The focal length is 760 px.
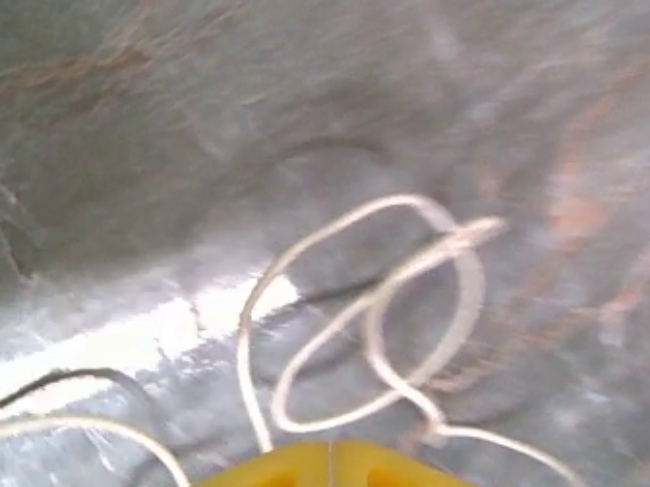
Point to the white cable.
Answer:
(455, 240)

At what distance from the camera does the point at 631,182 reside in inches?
6.30

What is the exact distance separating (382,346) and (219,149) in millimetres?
51

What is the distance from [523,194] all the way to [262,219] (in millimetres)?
54

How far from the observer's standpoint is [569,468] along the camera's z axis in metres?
0.179

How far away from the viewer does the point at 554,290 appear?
0.160m

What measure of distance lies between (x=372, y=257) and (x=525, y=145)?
0.037 m

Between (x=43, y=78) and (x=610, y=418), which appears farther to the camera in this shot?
(x=610, y=418)

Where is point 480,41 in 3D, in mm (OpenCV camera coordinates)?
(28, -36, 135)

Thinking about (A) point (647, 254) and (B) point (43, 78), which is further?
(A) point (647, 254)

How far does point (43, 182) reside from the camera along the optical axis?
0.368 feet

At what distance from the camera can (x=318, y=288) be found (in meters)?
0.137

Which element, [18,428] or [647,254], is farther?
[647,254]

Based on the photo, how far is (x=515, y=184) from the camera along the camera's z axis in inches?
5.82

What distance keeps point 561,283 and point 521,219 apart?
20mm

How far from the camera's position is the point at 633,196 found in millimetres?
162

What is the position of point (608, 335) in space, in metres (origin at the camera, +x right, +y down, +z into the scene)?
(0.063, 0.020, 0.171)

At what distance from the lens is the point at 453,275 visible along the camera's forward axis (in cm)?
14.9
